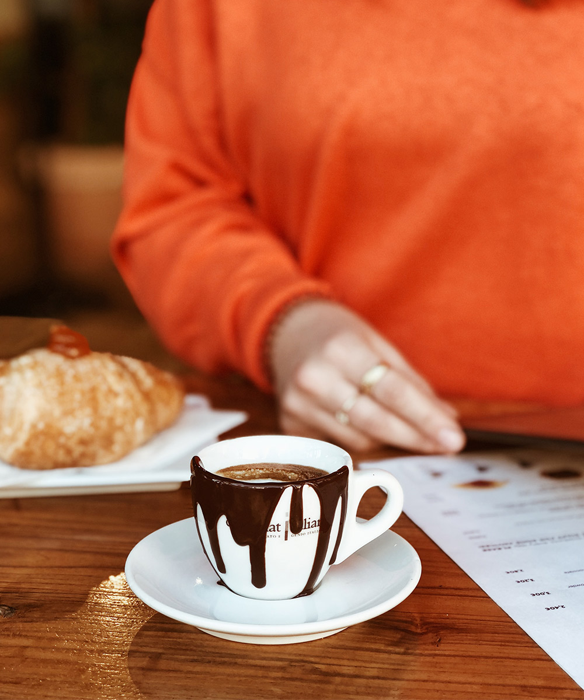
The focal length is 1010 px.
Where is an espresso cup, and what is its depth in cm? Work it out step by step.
Position in the image: (283, 511)
Endpoints: (195, 515), (401, 507)
Span in pixels = √((401 - 195)² + (515 - 507)²) = 206 px
Physical span ≈ 8.4 cm
Distance = focal length × physical span / span in pixels = 1010 × 8.4 / 206 = 41.2 cm
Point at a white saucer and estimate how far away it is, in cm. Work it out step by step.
Position in the image: (268, 620)
Endpoints: (129, 585), (407, 594)
Span in pixels = √((407 - 129)² + (594 - 585)²) = 278 px
Physical span ≈ 11.4 cm
Distance = focal length × physical span / span in pixels = 1010 × 11.4 / 278 = 41.4 cm
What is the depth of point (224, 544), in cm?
41.0
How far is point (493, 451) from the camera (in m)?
0.59
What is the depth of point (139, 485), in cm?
52.7
